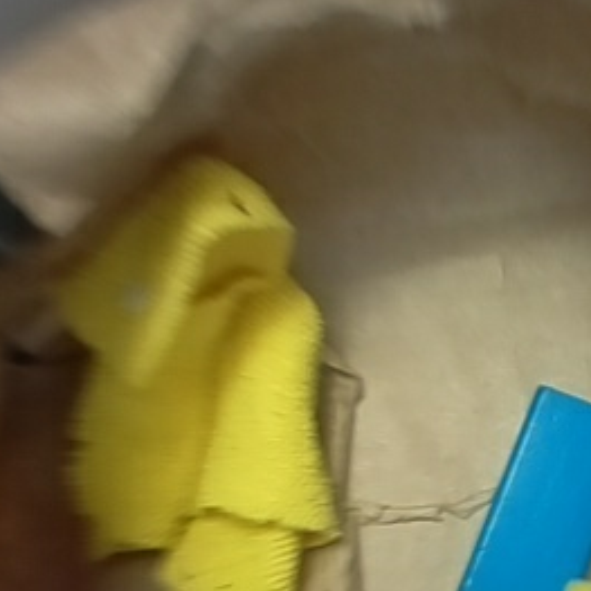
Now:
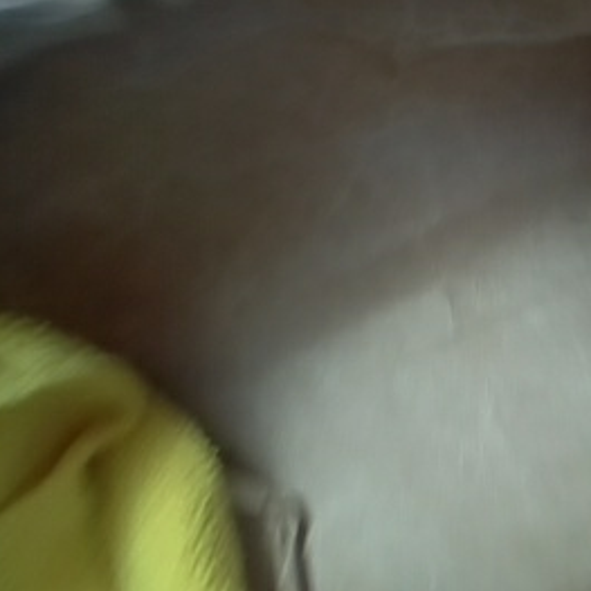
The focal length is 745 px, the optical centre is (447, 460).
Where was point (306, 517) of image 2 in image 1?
[362, 389]
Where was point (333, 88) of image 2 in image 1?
[477, 102]
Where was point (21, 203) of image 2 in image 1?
[265, 109]
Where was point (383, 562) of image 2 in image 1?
[411, 434]
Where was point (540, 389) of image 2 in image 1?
[549, 342]
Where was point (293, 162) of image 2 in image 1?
[432, 142]
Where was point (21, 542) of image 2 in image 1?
[185, 335]
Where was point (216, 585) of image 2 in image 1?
[304, 407]
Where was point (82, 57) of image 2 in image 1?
[359, 35]
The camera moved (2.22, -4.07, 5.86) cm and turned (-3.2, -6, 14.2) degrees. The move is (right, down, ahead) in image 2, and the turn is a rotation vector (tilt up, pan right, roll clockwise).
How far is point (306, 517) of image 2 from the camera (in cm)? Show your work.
Same point in image 1: (362, 389)
Lens distortion: small
With the camera's turn undone = (362, 389) rotated by (3.2, 6, -14.2) degrees = (419, 361)
Shift in y = 361 − 517 = -156 px
Pixels from centre = 361 − 460 = -99 px
Depth = (focal length × move down − pixels from centre × move ahead) ÷ shift = (745 × (-4.07) − (-99) × 5.86) ÷ (-156) = (-3032.15 − (-580.14)) ÷ (-156) = -2452.01 ÷ (-156) = 15.7 cm
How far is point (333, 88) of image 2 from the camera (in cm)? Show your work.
Same point in image 1: (477, 102)
Lens distortion: too large to triangulate
Estimated depth ≈ 12.3 cm
